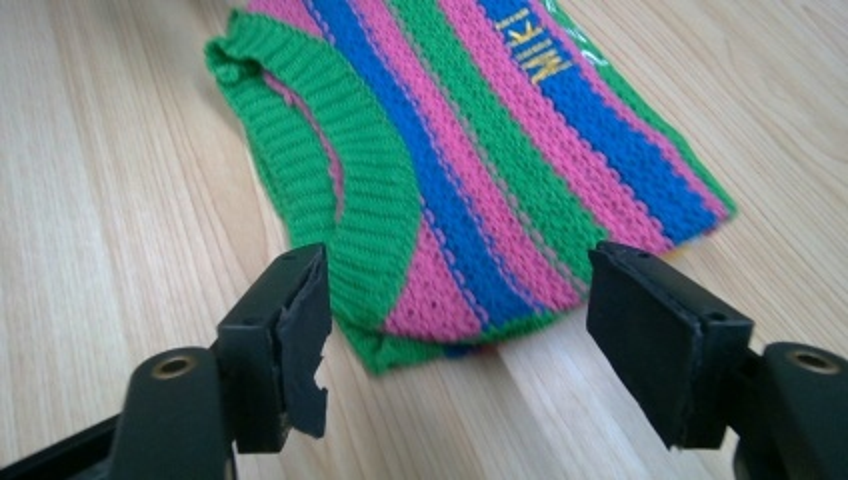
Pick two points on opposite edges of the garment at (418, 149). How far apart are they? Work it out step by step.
Real size ≈ 12.4 cm
Endpoints: (286, 226), (595, 48)
Size in pixels = √((595 - 286)² + (226 - 48)²) = 357 px
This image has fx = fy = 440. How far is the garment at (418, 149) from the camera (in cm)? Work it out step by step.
Depth = focal length · real size / size in pixels = 440 · 12.4 / 357 = 15.3 cm
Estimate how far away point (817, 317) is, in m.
0.151
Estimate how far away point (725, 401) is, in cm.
6.7
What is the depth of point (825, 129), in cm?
19.0
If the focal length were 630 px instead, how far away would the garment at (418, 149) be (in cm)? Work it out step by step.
Depth = focal length · real size / size in pixels = 630 · 12.4 / 357 = 21.9 cm
